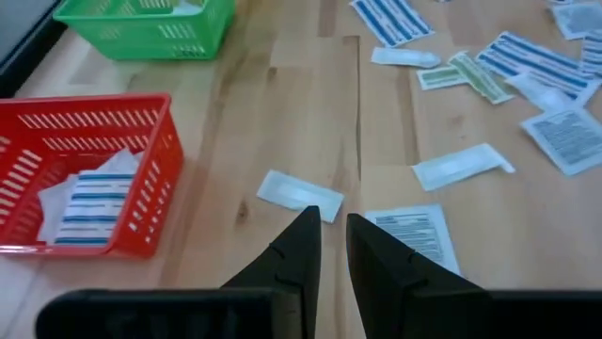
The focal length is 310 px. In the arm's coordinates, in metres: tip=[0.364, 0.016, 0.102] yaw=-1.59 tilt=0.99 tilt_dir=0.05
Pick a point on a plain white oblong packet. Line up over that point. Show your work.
Plain white oblong packet: at (386, 56)
Spot straight below the gripper: (336, 293)
Gap right in the image: about 0.059 m
Gap up in the image: about 0.208 m
Image right, in the arm's axes = (cos(yaw), sin(yaw)) = (cos(-1.59), sin(-1.59)) = (-0.019, -1.000)
Image up, in the arm's axes = (-sin(yaw), cos(yaw)) = (1.000, -0.019)
Move = gap right * image right + gap up * image up = 0.059 * (-0.019, -1.000) + 0.208 * (1.000, -0.019) = (0.207, -0.063) m
Goal = tip + move = (0.364, 0.016) + (0.207, -0.063) = (0.571, -0.047) m
Length of the move = sqrt(0.207^2 + (-0.063)^2) = 0.216 m
Lined up before moving (within 0.02 m)? 0.216 >= 0.02, so no
